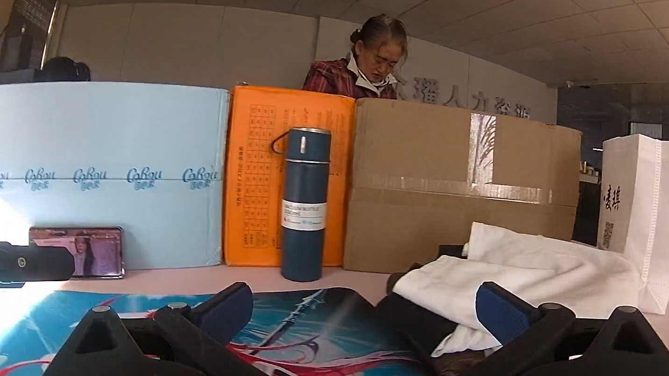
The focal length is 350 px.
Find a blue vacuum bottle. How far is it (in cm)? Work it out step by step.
Position in the image: (307, 152)
Edge pixels: (282, 203), (326, 206)
Apparent size = sqrt((326 - 282)**2 + (206 - 203)**2) = 44 px
True size ~ 6.3 cm
Distance from the camera = focal length * true size / apparent size = 350 * 6.3 / 44 = 50.1 cm
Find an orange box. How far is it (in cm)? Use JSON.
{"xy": [263, 113], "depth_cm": 51.8}
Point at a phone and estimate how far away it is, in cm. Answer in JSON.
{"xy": [94, 248], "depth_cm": 38.7}
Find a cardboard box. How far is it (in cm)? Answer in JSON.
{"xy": [432, 170], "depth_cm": 54.4}
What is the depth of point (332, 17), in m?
3.97
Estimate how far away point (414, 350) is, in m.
0.33
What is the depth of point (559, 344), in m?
0.07
